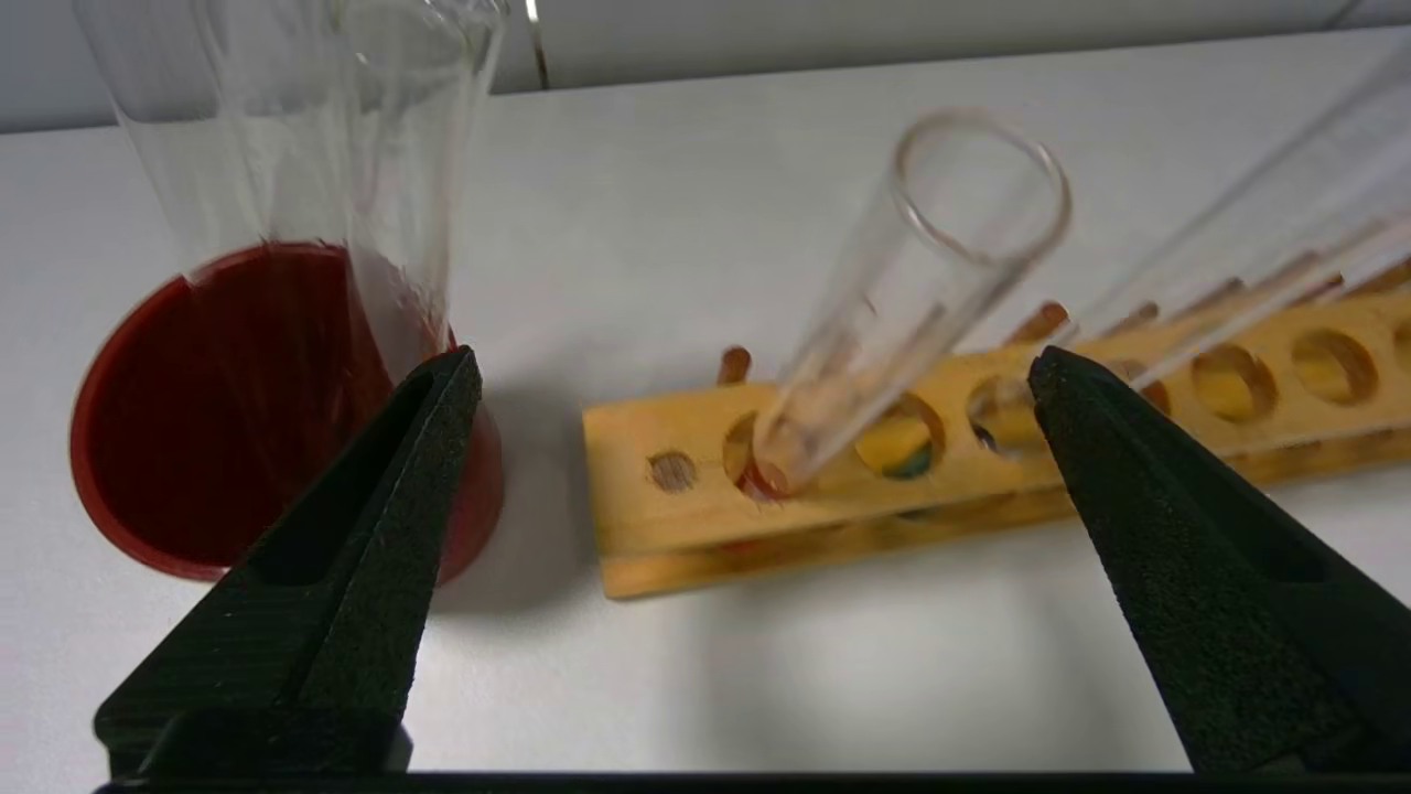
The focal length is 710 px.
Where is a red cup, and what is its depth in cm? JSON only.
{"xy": [237, 384], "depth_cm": 19.1}
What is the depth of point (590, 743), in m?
0.22
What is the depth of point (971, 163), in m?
0.31
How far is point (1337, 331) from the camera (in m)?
0.19
